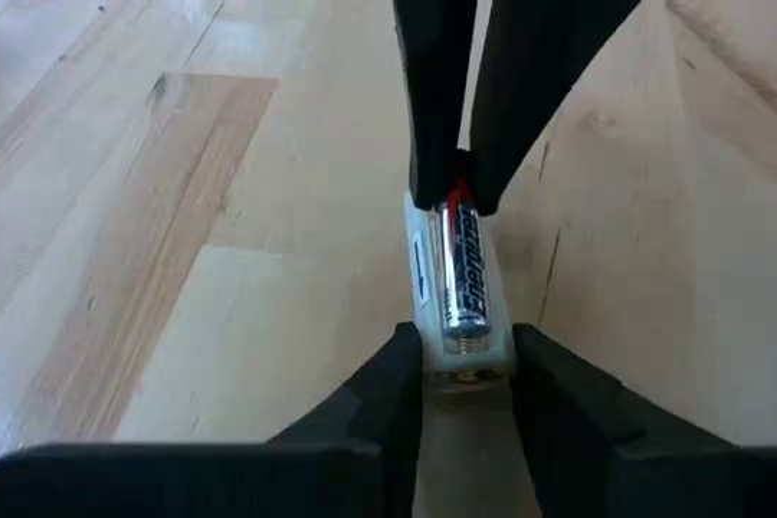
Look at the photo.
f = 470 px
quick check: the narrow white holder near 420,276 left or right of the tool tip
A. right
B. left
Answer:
B
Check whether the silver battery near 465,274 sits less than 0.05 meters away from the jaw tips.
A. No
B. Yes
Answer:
B
